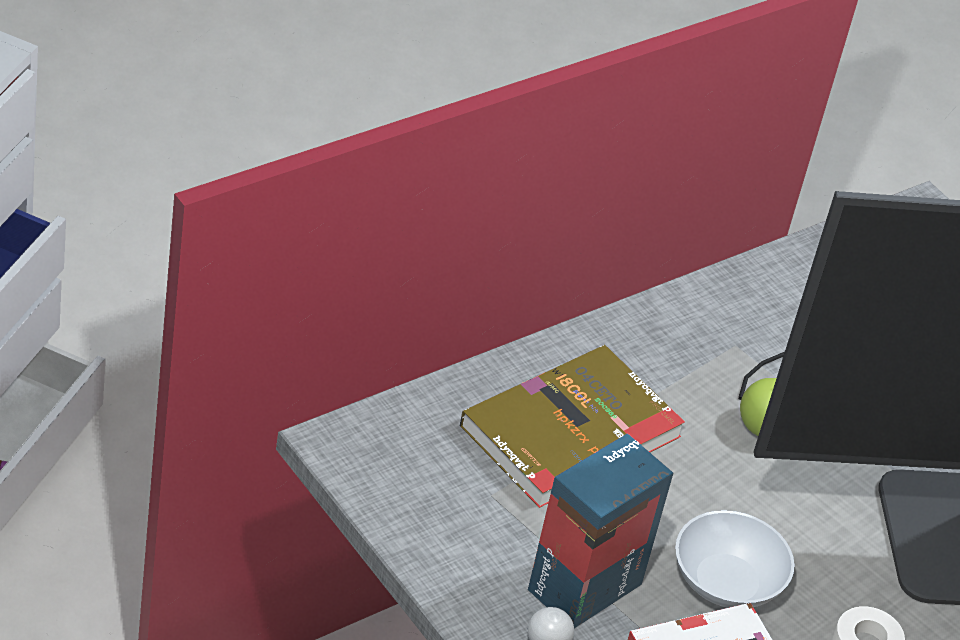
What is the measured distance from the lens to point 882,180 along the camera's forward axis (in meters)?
4.048

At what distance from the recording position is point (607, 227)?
118.69 inches

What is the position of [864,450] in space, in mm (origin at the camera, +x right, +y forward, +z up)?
(366, 2476, -124)

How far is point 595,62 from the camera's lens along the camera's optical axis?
2.812 metres

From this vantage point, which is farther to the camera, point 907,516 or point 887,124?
point 887,124

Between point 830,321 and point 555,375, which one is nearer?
point 830,321

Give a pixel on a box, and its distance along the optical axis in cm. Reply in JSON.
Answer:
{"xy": [599, 529], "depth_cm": 233.2}

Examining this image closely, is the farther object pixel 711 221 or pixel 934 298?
pixel 711 221

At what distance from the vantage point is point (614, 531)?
7.739 feet

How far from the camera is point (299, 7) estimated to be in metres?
4.154

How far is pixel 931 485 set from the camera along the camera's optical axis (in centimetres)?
261.9

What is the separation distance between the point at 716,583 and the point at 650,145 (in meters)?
0.649

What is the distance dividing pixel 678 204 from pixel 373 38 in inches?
46.03

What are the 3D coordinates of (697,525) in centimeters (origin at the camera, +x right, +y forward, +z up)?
(21.0, 250.8, -19.8)

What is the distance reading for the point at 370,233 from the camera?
9.049 feet

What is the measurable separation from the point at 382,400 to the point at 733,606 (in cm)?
42.0

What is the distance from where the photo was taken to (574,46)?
13.723 feet

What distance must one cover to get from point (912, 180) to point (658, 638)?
1.871m
